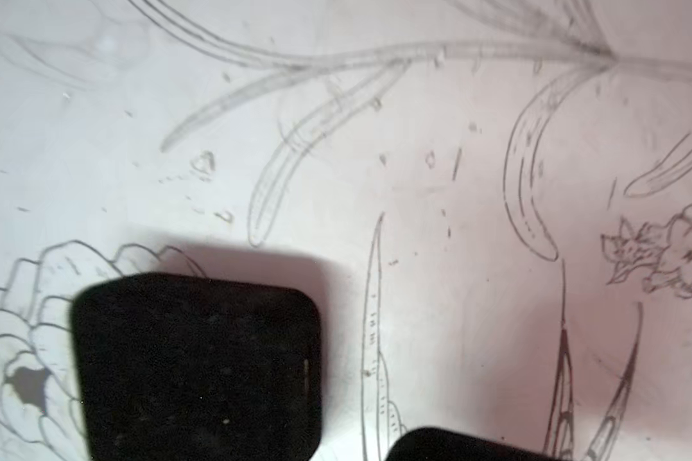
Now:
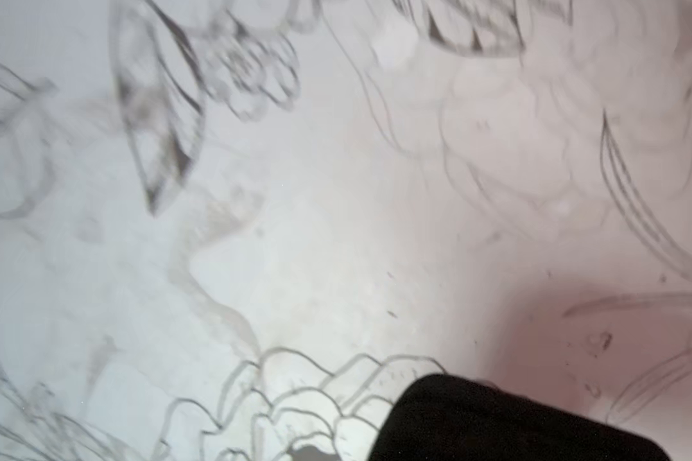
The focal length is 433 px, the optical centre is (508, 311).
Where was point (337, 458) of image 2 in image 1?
[47, 371]
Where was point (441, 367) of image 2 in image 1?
[85, 244]
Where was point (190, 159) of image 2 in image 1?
out of view
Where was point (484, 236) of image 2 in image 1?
[59, 101]
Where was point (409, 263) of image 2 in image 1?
[12, 153]
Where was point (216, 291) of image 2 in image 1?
out of view
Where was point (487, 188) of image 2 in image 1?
[38, 53]
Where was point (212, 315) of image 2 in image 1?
out of view
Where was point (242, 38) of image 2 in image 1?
out of view
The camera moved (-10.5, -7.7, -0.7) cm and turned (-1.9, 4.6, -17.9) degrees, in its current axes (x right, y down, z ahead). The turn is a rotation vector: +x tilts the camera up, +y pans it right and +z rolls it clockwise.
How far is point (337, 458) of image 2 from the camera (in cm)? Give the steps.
Same point in image 1: (47, 371)
Lens distortion: small, but non-square pixels can throw off triangulation
Depth: about 13.3 cm
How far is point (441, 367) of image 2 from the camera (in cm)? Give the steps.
Same point in image 1: (85, 244)
Lens distortion: small
Without the rotation = (85, 244) rotated by (1.9, -4.6, 17.9) degrees = (55, 78)
Parallax in x = 55 - 441 = -386 px
Pixels from centre = 55 - 508 = -453 px
Depth = (focal length * move right - pixels from centre * move ahead) / parallax = (433 * (-10.5) - (-453) * (-0.7)) / (-386) = (-4546.5 - 317.1) / (-386) = -4863.6 / (-386) = 12.6 cm
